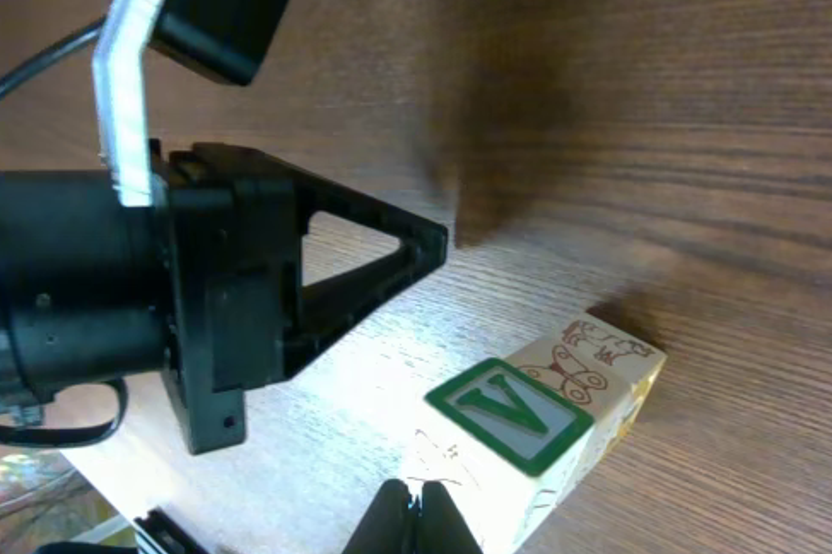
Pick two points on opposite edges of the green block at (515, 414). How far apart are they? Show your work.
True size ≈ 2.8 cm
Edges: (460, 374), (564, 449)
Size in pixels = √((564 - 460)² + (449 - 374)²) = 128 px
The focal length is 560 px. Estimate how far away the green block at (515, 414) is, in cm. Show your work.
Distance = focal length × true size / size in pixels = 560 × 2.8 / 128 = 12.2 cm
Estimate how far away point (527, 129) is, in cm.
18.3
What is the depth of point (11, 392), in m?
0.130
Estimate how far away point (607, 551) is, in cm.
20.5
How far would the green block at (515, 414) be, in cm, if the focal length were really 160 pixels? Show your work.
Distance = focal length × true size / size in pixels = 160 × 2.8 / 128 = 3.5 cm
